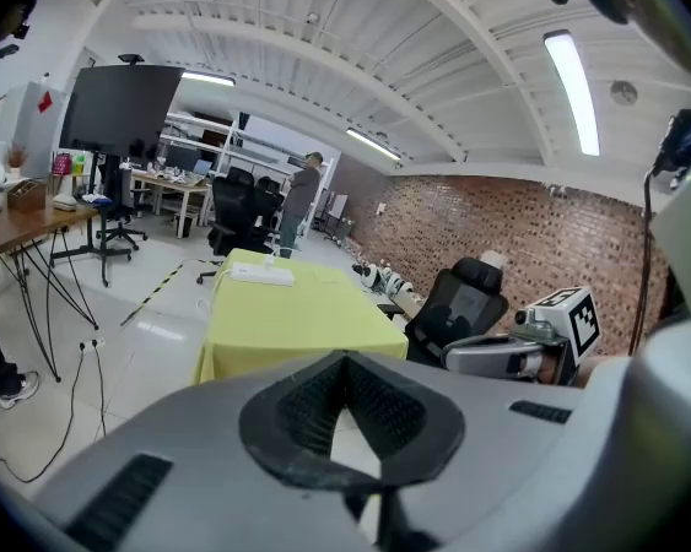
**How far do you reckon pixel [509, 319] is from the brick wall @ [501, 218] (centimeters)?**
130.0 cm

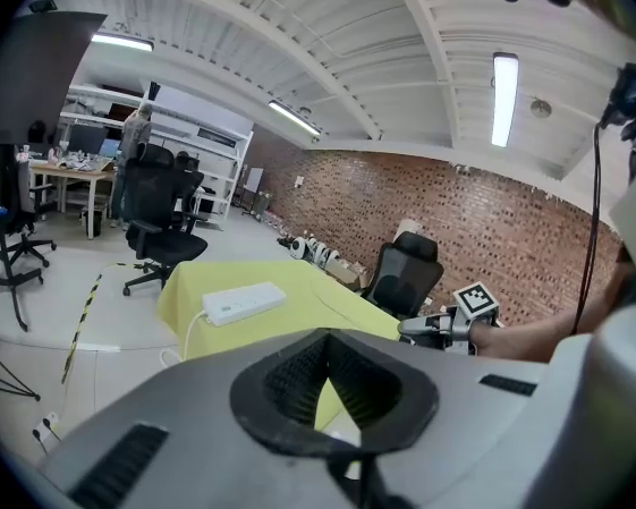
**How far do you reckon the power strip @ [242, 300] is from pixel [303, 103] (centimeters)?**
379.3 cm

